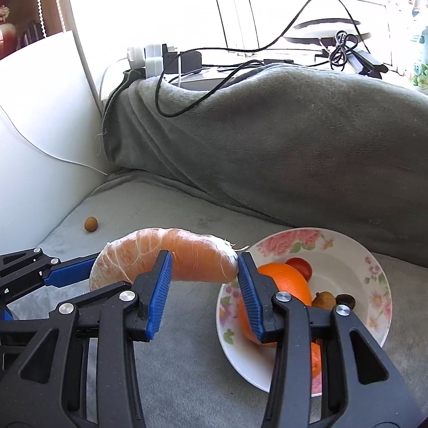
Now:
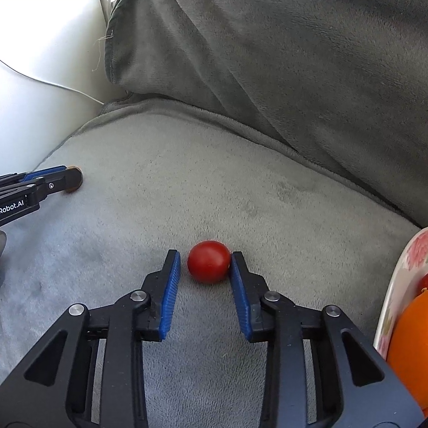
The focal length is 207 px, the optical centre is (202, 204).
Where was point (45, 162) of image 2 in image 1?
[70, 215]
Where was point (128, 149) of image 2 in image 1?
[124, 206]
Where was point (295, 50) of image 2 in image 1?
[194, 147]
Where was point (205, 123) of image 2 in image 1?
[167, 187]
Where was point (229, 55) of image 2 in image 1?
[168, 150]
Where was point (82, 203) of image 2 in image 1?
[100, 238]
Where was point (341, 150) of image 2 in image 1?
[236, 194]
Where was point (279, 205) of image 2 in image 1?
[197, 230]
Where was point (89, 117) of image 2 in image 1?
[98, 184]
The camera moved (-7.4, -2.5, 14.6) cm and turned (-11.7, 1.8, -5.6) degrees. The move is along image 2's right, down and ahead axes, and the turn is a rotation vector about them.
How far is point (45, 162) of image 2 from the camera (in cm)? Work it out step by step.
In image 1: (70, 215)
Lens distortion: too large to triangulate
Depth ≈ 23.1 cm
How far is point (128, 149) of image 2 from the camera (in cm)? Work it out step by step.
In image 1: (124, 206)
Lens distortion: too large to triangulate
Depth ≈ 21.0 cm
